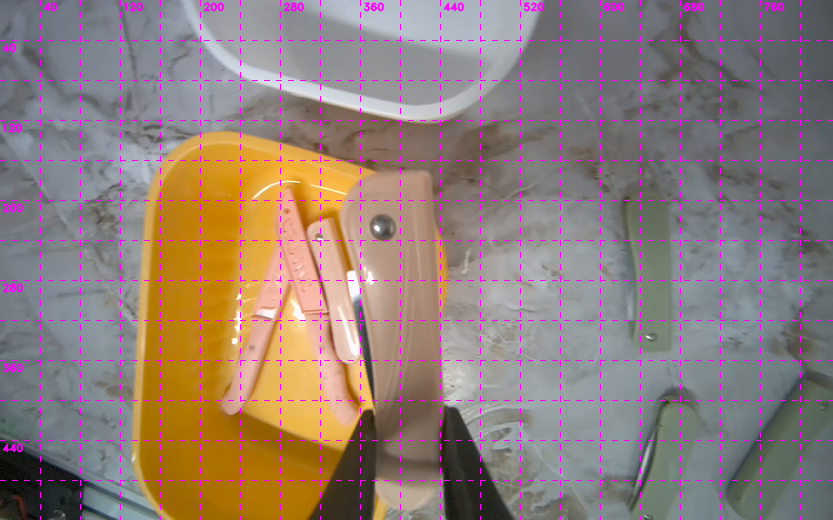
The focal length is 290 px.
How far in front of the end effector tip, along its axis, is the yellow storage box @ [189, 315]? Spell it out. Ten centimetres
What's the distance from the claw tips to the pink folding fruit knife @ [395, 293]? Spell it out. Five centimetres
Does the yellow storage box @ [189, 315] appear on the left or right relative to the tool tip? Left
